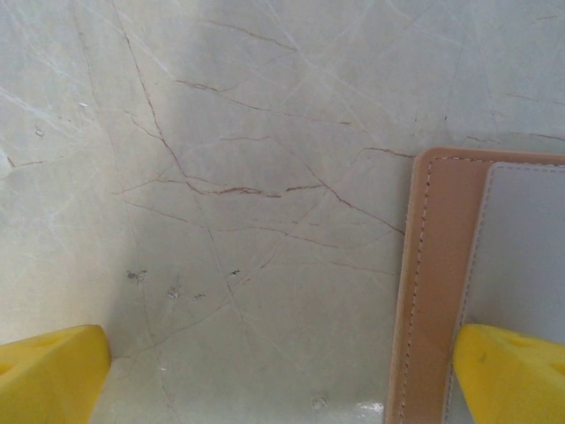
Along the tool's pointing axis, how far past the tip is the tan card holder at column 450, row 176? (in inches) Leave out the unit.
0.7
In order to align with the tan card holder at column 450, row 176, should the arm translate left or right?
right
